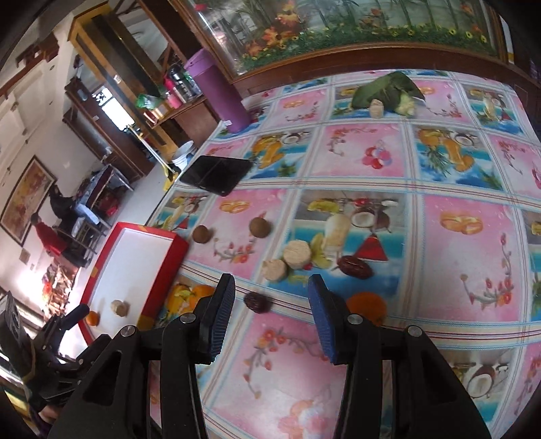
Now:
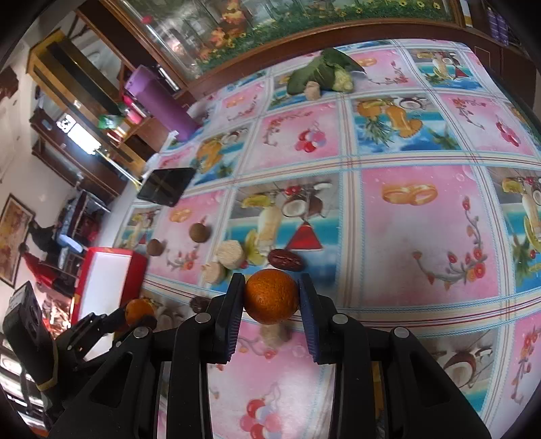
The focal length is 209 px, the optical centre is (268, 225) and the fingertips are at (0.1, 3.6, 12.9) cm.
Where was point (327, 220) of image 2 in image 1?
[393, 235]
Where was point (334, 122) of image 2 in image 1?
[398, 144]
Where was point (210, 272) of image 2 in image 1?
[273, 268]
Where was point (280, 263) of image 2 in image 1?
[350, 269]
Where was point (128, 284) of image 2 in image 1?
[165, 268]
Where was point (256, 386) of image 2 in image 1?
[306, 387]
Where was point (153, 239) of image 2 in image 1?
[200, 226]
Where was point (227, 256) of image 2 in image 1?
[295, 255]
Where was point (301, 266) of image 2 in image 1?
[368, 275]
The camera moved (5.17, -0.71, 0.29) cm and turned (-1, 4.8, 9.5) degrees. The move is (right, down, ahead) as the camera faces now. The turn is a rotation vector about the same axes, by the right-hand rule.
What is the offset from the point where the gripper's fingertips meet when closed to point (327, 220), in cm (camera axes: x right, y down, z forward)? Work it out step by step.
In image 1: (393, 235)
Lens distortion: too large to triangulate
Depth ≈ 18.0 cm
Right of the camera = (x - centre x) × depth / focal length = (327 - 268) × 18.0 / 209 = 5.1 cm
Down from the camera = (y - centre y) × depth / focal length = (220 - 225) × 18.0 / 209 = -0.4 cm
From the fingertips = (right, down, depth) - fingertips = (5.1, -0.4, 18.0) - (0.1, 3.6, 12.9) = (5.0, -4.0, 5.1) cm
If I closed now, would that point be between the fingertips? no
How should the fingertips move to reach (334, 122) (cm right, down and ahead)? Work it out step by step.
In image 1: (398, 144)
Lens distortion: too large to triangulate
Depth ≈ 23.7 cm
Right of the camera ≈ 8.5 cm
Down from the camera ≈ -13.3 cm
From the fingertips = (right, down, depth) - fingertips = (8.5, -13.3, 23.7) - (0.1, 3.6, 12.9) = (8.4, -16.9, 10.8) cm
If I closed now, would that point be between the fingertips? no
